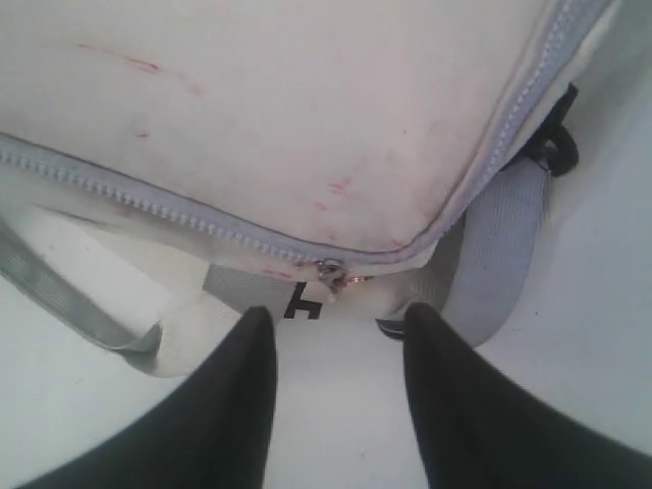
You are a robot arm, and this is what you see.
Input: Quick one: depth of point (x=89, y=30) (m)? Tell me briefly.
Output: 0.187 m from the camera.
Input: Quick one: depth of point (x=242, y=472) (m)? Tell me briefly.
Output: 0.086 m from the camera.
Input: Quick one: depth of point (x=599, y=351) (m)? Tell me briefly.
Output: 0.300 m from the camera.
